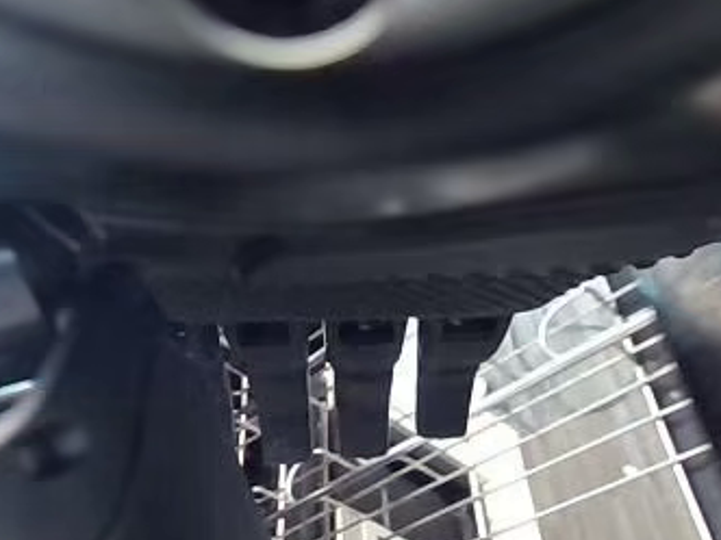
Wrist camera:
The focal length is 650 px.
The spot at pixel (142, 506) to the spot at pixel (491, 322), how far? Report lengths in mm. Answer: 77 millimetres
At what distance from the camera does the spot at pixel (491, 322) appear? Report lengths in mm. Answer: 116 millimetres
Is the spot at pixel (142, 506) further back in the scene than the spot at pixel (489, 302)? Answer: nope
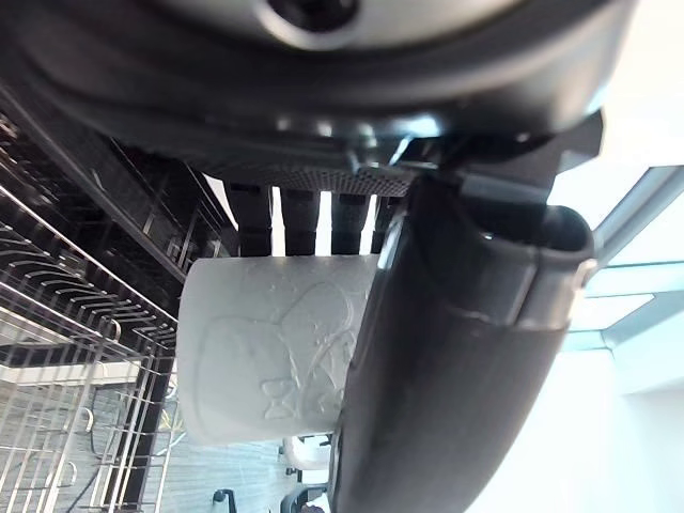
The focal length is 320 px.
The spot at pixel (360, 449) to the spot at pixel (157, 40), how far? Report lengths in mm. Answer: 75 millimetres
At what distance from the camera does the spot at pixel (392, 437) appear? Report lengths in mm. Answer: 60 millimetres
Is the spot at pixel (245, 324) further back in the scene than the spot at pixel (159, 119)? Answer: yep
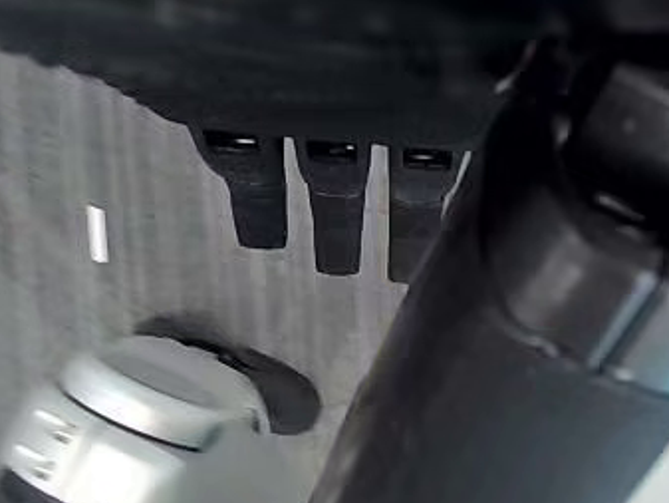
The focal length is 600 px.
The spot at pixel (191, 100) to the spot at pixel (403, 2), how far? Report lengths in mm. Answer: 40 millimetres
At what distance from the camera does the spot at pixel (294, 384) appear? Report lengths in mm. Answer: 618 millimetres
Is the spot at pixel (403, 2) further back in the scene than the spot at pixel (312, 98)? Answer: nope
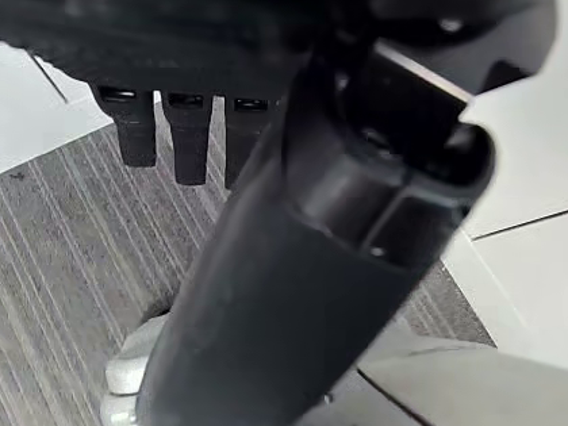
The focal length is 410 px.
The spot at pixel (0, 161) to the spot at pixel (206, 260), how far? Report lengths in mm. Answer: 662 millimetres
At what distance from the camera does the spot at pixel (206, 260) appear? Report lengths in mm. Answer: 65 millimetres
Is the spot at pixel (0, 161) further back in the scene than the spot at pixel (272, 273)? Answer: yep
